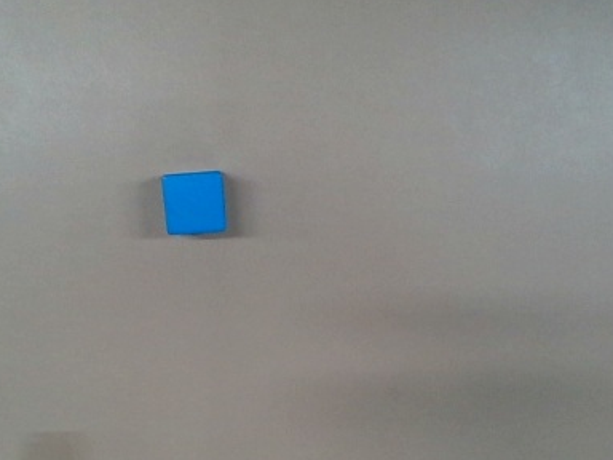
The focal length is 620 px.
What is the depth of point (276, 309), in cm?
58.4
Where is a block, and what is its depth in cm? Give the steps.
Position in the image: (192, 195)
Endpoints: (192, 174), (196, 234)
Apparent size = √((196 − 192)² + (234 − 174)²) = 60 px
Physical size ≈ 5.0 cm
Distance = focal length × physical size / apparent size = 620 × 5.0 / 60 = 51.7 cm
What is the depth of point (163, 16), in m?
0.530
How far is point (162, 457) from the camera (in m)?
0.612
